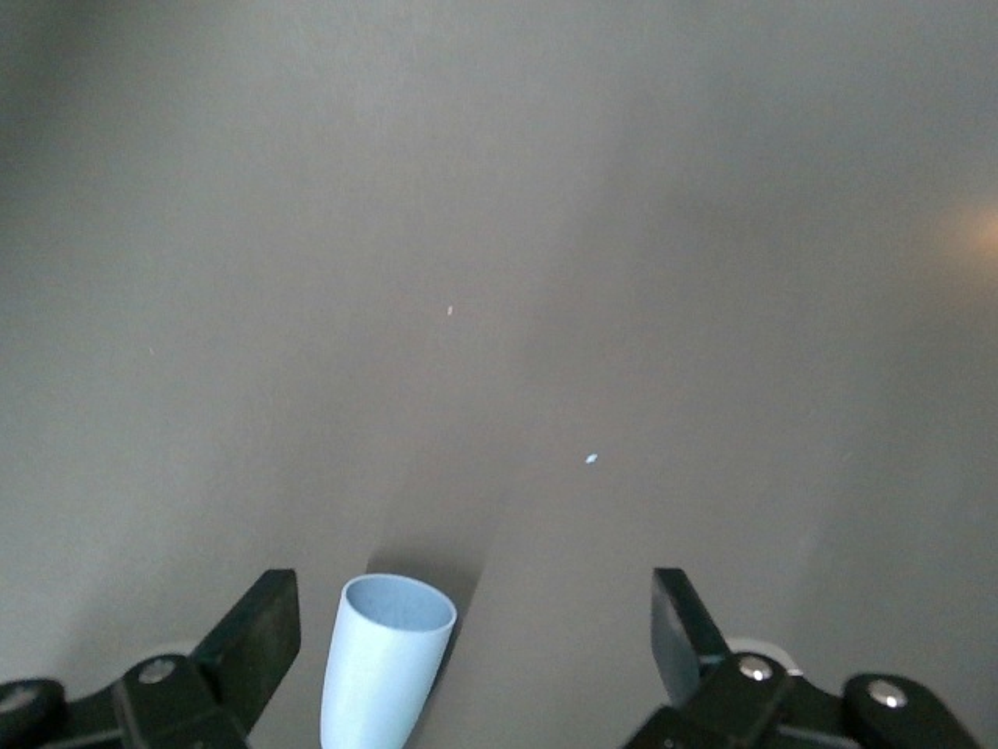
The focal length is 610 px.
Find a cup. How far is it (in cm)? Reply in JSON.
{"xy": [359, 713], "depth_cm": 36.7}
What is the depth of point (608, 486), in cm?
46.2
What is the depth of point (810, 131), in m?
0.50
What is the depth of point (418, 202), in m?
0.44
